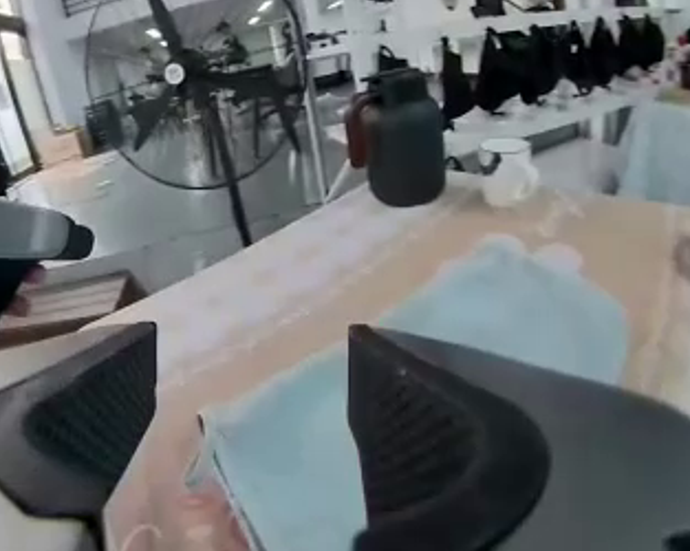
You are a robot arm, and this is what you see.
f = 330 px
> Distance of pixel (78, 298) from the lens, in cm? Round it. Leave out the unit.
128
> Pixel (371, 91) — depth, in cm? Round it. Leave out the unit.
47
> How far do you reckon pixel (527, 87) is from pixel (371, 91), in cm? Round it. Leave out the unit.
90
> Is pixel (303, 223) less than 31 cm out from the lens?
no
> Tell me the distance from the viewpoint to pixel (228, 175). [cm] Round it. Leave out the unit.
105
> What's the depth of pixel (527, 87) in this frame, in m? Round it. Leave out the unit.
1.03
